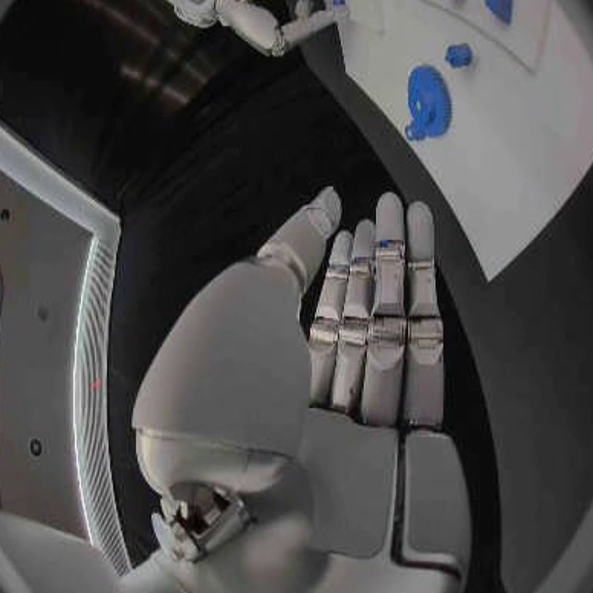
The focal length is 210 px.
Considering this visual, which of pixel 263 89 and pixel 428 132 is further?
pixel 263 89

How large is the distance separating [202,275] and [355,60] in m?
0.855

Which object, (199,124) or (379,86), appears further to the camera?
(199,124)

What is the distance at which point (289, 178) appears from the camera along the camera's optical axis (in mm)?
813

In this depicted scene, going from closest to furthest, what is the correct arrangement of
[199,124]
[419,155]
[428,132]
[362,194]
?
[428,132] < [419,155] < [362,194] < [199,124]

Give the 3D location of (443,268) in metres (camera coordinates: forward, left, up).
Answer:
(0.300, -0.247, 0.036)

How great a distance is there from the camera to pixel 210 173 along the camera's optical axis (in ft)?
3.359

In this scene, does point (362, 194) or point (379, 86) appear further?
point (362, 194)

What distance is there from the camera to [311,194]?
756 mm

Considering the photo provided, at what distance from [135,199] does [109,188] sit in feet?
0.804

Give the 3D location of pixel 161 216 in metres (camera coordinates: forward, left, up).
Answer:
(1.136, 0.871, 0.411)

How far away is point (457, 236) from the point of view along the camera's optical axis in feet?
0.734

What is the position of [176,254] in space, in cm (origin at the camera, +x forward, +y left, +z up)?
(99.0, 63.6, 17.6)

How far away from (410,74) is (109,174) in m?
1.917

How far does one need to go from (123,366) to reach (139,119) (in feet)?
4.293

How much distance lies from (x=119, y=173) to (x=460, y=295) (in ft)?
6.519

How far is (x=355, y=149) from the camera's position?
28.56 inches

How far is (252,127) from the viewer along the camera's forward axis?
97.2 centimetres

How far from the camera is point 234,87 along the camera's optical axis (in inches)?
41.22

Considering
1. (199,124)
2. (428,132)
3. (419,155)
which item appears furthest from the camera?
(199,124)

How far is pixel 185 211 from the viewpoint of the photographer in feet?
3.402

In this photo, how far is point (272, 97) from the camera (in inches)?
38.39

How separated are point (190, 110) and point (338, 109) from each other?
0.994 meters
